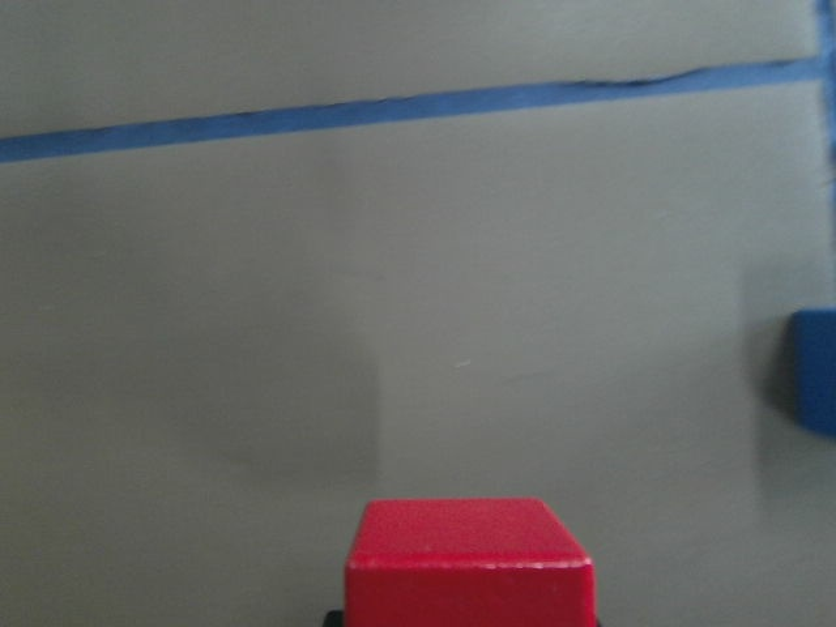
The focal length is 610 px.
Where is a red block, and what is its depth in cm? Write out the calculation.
Pixel: (451, 562)
Edge pixels: (346, 562), (591, 562)
Size in pixels = 591 - 346 = 245 px
Physical size ≈ 5.2 cm
Depth = focal length · physical size / size in pixels = 610 · 5.2 / 245 = 12.9 cm
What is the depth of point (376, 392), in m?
0.248
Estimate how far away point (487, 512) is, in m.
0.160
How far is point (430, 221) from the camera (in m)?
0.249
